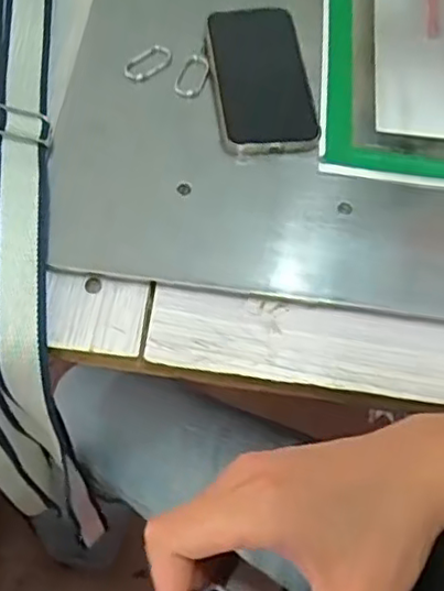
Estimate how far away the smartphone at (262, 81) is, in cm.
53.3
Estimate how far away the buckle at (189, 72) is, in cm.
53.9
